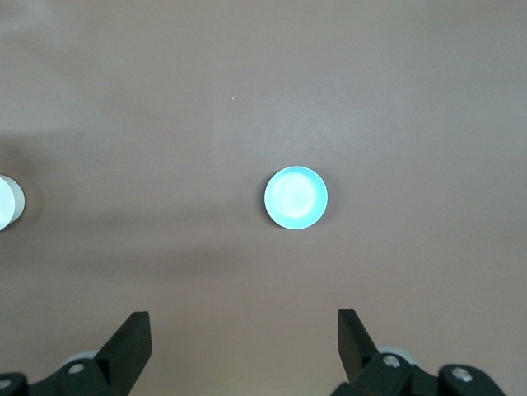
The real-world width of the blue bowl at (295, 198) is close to 123 mm.
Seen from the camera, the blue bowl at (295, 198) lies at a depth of 645 mm.
